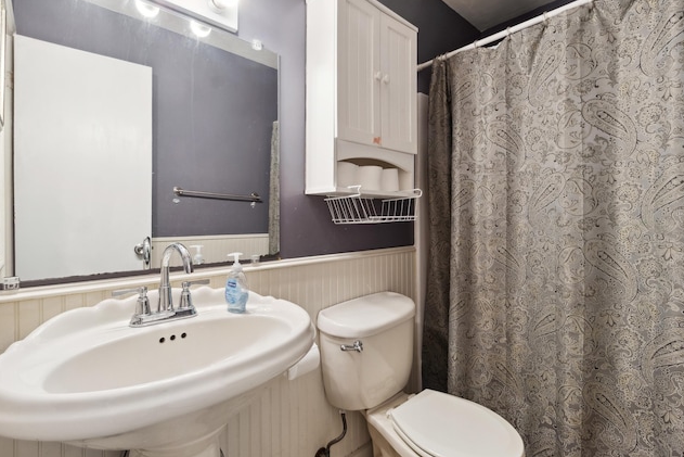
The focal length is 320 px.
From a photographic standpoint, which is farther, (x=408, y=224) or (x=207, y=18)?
(x=408, y=224)

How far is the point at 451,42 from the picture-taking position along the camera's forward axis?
6.41 ft

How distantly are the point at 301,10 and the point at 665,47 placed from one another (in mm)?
1267

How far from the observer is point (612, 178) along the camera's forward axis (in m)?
1.18

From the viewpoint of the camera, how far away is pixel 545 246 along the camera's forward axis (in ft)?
4.28

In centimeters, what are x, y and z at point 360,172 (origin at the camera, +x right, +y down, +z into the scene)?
(7, -23, 128)

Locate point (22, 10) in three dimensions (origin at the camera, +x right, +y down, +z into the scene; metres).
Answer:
(-0.77, -0.53, 0.78)

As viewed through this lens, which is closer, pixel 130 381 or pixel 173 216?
pixel 130 381

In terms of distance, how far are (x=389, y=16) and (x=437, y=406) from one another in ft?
5.15

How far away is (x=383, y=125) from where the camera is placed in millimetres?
1302

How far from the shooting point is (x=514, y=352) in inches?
54.5

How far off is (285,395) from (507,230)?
45.2 inches

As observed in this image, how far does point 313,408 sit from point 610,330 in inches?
45.5

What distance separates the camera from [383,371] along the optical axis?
127cm

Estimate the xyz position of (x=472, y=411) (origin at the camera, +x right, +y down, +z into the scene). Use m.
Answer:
(0.49, 0.69, 1.20)

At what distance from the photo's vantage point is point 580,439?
1195 mm

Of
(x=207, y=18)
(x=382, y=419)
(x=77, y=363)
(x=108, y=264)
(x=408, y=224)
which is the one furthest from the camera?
(x=408, y=224)

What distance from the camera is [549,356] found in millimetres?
1285

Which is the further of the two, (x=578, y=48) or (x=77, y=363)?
(x=578, y=48)

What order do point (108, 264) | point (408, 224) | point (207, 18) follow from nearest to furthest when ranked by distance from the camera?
point (108, 264) → point (207, 18) → point (408, 224)

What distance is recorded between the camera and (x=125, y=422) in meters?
0.48

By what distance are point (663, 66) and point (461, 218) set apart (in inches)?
33.0

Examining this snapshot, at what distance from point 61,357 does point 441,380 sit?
1570 mm
